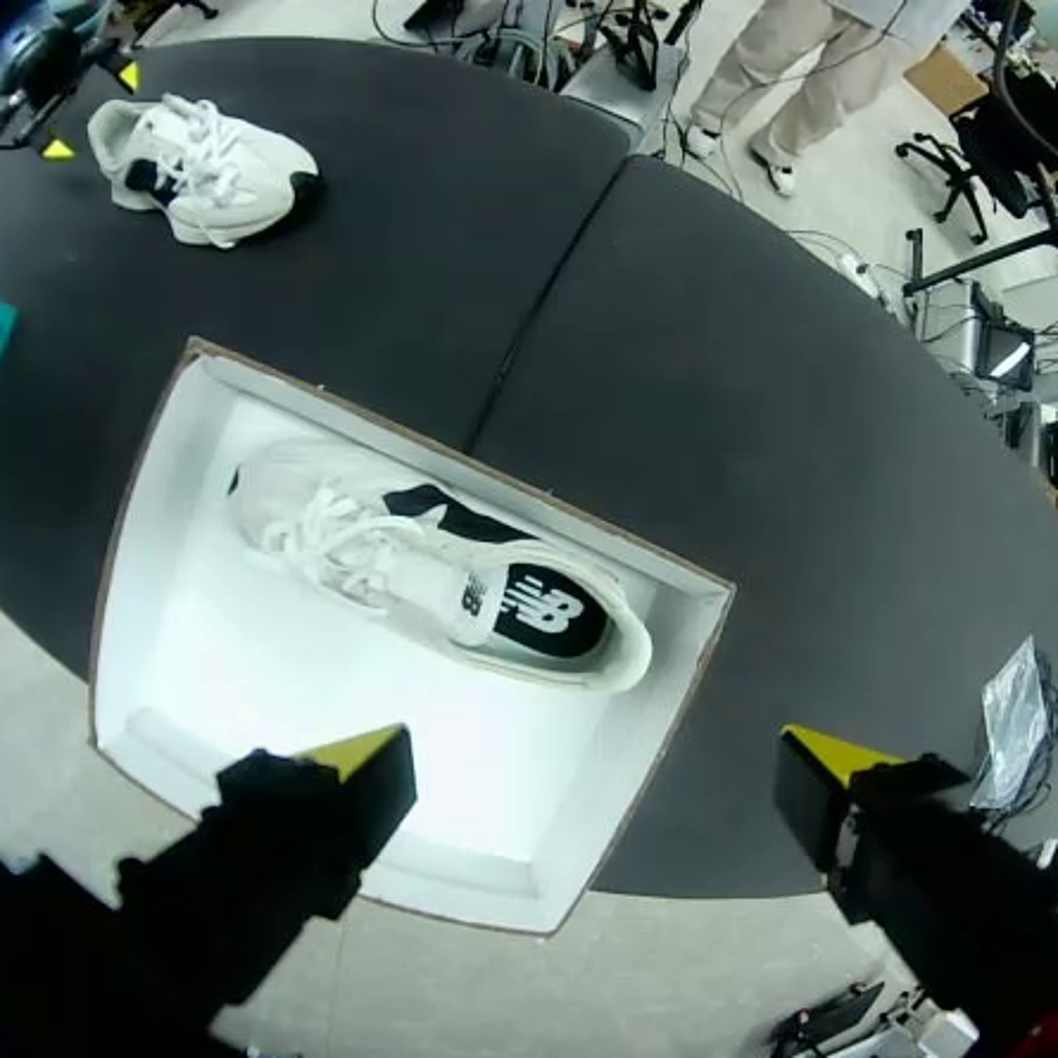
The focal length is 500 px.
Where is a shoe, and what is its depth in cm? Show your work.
Position in the image: (462, 581)
Edges: (409, 632), (473, 510)
Apparent span = √((473 - 409)² + (632 - 510)²) = 138 px
Physical span ≈ 8.2 cm
Distance from the camera = focal length × physical span / apparent span = 500 × 8.2 / 138 = 29.7 cm
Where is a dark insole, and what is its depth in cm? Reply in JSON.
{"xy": [550, 616], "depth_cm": 33.3}
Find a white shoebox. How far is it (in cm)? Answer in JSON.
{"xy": [229, 659], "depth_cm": 31.0}
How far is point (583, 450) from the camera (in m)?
0.378
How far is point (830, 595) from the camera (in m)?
0.455
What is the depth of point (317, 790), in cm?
6.6
